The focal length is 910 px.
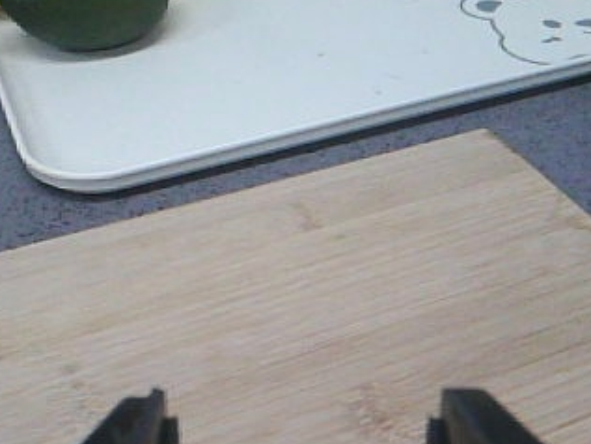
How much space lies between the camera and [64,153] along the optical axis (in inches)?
15.69

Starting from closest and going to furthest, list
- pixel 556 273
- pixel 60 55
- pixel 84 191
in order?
1. pixel 556 273
2. pixel 84 191
3. pixel 60 55

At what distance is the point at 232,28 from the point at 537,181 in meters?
0.21

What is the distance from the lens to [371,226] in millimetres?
341

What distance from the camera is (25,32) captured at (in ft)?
1.61

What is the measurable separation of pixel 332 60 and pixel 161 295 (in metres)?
0.20

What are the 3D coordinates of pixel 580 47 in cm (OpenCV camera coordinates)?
(14.7, -9.0, 47.4)

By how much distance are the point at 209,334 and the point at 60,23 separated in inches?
8.25

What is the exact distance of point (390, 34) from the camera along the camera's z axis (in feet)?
1.60

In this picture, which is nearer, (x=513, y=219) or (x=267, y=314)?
(x=267, y=314)

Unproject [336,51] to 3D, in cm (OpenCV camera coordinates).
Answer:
(2.1, -8.8, 47.4)

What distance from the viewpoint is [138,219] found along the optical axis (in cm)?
34.6

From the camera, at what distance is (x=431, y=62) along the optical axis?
0.46m

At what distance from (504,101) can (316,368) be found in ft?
0.67

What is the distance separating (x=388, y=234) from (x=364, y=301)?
0.123 ft

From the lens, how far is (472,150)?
0.38m

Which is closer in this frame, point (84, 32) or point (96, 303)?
point (96, 303)

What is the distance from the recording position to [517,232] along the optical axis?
0.34 metres

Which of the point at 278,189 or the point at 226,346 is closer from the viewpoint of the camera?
the point at 226,346

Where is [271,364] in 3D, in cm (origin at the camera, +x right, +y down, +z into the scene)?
(-0.8, 4.5, 28.7)

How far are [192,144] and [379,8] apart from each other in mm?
167

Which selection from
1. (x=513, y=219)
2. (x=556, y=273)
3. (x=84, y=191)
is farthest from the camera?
(x=84, y=191)

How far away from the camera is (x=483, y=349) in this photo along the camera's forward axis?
11.43 inches
